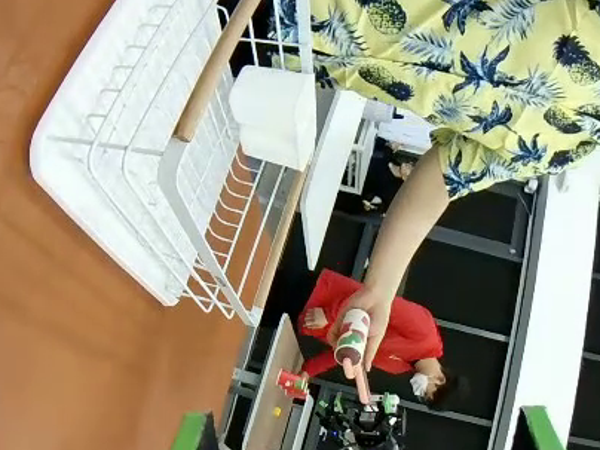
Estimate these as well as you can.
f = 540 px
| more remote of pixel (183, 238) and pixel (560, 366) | pixel (560, 366) |
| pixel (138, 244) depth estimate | 24.5 inches |
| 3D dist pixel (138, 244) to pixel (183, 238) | 5.2 inches |
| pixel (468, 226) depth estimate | 150.9 inches |
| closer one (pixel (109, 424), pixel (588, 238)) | pixel (109, 424) |
